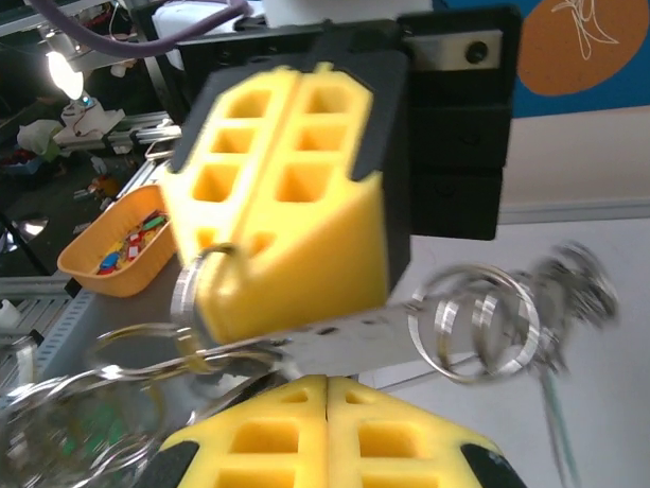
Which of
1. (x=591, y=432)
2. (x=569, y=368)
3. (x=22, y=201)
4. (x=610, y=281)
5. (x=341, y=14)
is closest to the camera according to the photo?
(x=341, y=14)

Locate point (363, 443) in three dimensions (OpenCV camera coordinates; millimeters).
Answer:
(7, 35, 72)

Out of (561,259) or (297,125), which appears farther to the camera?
(561,259)

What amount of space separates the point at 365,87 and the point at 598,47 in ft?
2.10

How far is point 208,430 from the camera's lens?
6.7 centimetres

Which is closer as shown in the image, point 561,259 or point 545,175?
point 561,259

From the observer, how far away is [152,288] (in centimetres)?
69.1

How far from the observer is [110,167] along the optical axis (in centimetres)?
265.2

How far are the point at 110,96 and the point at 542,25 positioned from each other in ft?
3.80

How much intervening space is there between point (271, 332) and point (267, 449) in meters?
0.02

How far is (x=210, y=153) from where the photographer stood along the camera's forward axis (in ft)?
0.30

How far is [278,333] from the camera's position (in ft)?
0.26

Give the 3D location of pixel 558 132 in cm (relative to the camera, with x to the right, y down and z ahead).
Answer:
(36.8, -17.6, 65.4)

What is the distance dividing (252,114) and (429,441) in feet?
0.26

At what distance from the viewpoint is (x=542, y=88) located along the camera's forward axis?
61.1 centimetres

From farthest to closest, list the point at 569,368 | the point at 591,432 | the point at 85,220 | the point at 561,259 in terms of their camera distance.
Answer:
the point at 85,220 > the point at 561,259 > the point at 569,368 > the point at 591,432

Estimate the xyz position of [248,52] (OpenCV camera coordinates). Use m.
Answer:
(-0.022, -0.056, 0.122)

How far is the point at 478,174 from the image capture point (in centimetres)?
12.5

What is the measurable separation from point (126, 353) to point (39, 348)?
16.1 cm

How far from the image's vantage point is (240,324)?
74 millimetres

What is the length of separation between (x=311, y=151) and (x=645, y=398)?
1.696 feet

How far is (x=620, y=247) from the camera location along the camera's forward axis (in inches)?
23.08

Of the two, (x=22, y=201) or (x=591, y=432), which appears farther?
(x=22, y=201)
